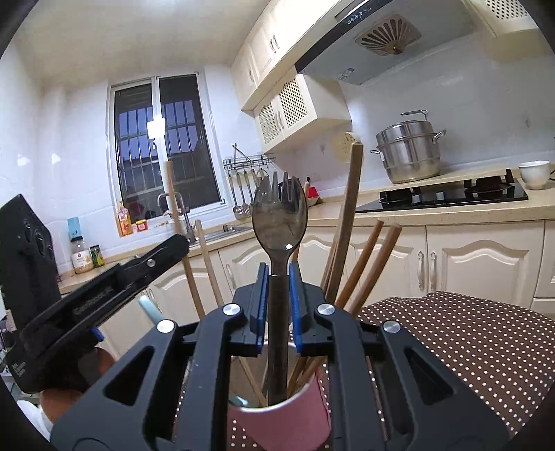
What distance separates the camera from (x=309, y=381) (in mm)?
106

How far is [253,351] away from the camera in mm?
65

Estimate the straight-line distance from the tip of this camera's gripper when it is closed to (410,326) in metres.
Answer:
0.257

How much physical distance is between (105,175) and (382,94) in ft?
6.361

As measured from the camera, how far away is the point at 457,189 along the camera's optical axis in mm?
561

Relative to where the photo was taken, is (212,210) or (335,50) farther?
(212,210)

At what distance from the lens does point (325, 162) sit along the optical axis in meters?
1.621

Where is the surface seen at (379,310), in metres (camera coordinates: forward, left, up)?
(0.311, -0.171, -0.164)

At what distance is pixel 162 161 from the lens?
1464 mm

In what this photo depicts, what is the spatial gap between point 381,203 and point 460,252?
0.457 m

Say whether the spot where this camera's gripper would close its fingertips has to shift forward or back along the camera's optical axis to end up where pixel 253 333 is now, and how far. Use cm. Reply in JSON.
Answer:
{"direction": "back", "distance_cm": 5.8}

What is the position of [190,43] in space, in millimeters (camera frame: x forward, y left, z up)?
(1232, 730, 1412)

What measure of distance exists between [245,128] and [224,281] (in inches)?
50.72

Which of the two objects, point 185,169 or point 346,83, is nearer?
point 346,83

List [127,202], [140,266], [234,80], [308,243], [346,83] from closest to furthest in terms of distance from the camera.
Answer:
[140,266] < [308,243] < [346,83] < [127,202] < [234,80]

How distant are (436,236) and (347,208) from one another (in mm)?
599

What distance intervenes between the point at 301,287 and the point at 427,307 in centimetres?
30.3

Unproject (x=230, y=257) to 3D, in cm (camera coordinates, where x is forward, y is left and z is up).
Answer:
(105.5, 24.4, -22.0)

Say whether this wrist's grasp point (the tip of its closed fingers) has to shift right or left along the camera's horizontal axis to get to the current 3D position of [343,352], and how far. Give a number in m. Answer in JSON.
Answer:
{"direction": "right", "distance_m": 0.019}

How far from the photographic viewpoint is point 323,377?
0.670 ft

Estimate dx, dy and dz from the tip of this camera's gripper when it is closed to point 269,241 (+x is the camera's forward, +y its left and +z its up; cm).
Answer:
(0.2, 0.7, 2.0)

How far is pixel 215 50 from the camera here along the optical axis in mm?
1428

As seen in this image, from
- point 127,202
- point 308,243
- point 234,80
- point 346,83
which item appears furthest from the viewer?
point 234,80

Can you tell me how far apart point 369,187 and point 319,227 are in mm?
584

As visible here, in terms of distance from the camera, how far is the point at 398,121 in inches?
39.58

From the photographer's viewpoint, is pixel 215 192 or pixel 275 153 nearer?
pixel 215 192

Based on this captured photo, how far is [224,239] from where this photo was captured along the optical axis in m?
1.048
